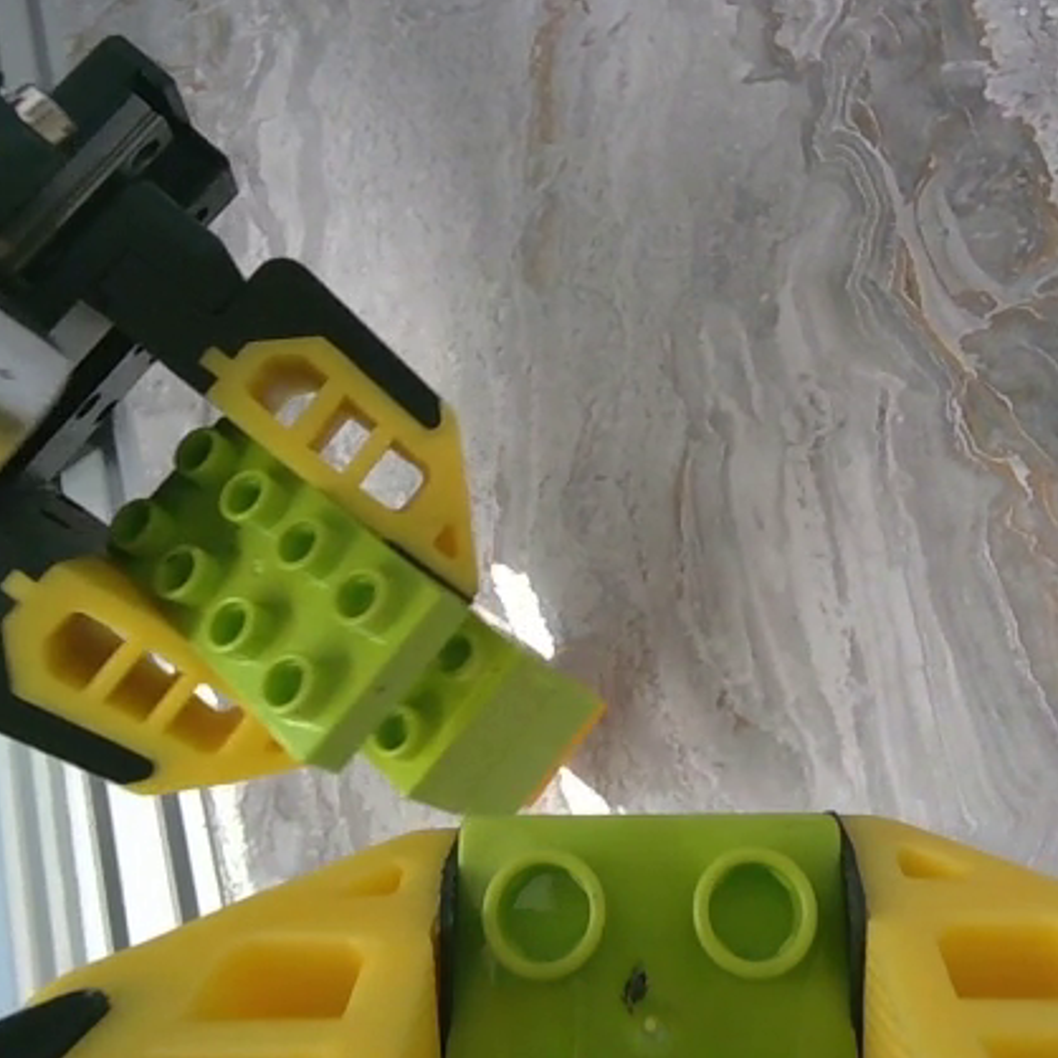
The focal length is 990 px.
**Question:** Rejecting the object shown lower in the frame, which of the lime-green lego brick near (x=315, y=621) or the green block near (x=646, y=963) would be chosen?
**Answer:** the lime-green lego brick

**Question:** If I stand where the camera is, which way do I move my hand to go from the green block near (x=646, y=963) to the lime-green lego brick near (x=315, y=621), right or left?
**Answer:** left

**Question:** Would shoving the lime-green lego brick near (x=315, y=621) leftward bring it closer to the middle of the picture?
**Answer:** no

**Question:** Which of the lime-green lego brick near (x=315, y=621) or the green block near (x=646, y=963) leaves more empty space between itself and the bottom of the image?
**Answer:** the lime-green lego brick

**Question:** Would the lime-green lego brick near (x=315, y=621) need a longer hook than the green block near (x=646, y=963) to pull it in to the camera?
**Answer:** yes

